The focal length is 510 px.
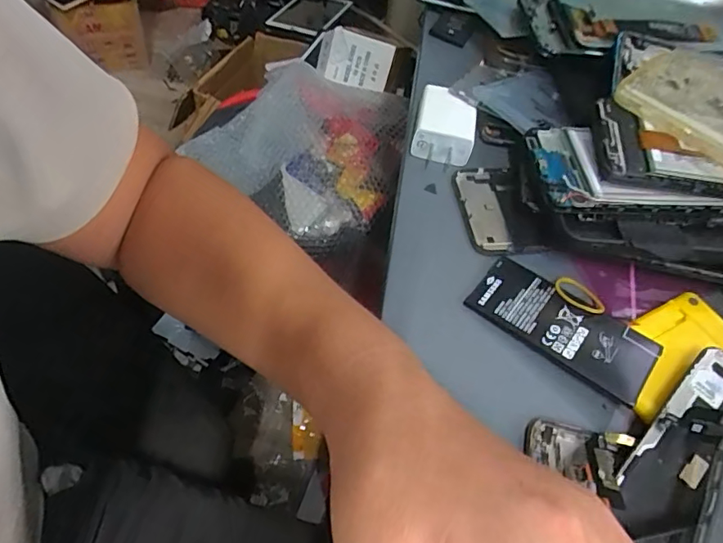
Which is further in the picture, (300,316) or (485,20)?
(485,20)

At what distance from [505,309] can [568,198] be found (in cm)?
7.2

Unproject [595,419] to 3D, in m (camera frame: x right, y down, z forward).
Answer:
(0.122, 0.077, 0.267)

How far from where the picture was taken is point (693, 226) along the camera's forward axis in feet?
0.983

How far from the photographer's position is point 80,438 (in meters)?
0.485

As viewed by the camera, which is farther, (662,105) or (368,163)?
(368,163)

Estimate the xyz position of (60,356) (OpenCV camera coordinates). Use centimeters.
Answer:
(-32.6, 9.2, 55.7)

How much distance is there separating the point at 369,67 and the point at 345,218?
33.6cm

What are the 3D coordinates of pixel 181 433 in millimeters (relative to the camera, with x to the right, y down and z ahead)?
(-196, 176, 559)

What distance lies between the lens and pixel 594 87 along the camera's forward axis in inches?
14.69

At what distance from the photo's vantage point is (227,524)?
0.448 metres

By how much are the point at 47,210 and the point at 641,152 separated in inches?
13.01

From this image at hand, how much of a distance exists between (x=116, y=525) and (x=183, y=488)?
0.067m

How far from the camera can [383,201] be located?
0.767 meters

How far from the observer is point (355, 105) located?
32.96 inches

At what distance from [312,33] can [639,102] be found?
3.596 ft

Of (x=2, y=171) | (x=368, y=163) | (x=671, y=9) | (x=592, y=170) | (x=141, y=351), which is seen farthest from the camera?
(x=368, y=163)

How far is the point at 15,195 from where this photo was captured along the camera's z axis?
24.8 cm

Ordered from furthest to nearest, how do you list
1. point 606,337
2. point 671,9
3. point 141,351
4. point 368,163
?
1. point 368,163
2. point 141,351
3. point 671,9
4. point 606,337

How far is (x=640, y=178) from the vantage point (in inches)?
11.66

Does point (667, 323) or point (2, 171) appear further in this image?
point (667, 323)

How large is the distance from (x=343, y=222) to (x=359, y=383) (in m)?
0.568

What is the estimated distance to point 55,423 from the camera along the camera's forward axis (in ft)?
1.584
